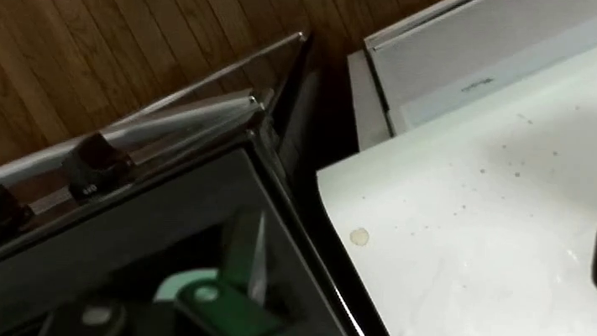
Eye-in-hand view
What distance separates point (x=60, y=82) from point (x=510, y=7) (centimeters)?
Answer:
I'd say 95.6 cm.
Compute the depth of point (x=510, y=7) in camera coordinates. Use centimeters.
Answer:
Depth: 79.0 cm.
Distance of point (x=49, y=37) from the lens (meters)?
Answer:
Its depth is about 1.303 m.
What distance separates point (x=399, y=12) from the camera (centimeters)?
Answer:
I'd estimate 123.9 cm.
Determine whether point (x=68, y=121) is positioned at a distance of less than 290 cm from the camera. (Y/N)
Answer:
Y
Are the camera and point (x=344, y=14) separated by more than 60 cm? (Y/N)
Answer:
Y
